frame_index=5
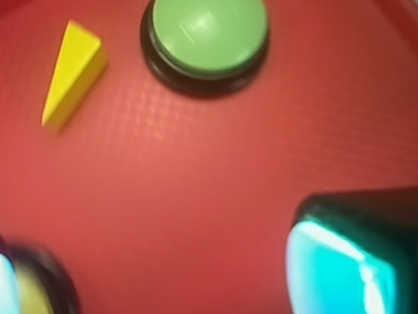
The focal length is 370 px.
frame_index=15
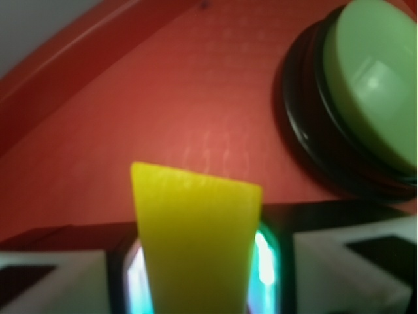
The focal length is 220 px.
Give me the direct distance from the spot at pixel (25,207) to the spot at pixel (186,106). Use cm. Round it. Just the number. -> 8
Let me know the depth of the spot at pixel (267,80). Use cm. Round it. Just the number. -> 10
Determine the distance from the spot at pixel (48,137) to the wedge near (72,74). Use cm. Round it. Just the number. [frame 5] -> 5
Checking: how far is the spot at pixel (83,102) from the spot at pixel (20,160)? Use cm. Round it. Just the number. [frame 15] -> 4
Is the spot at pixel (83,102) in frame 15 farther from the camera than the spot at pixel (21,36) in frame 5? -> No.
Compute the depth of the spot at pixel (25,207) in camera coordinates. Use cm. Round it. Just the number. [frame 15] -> 8
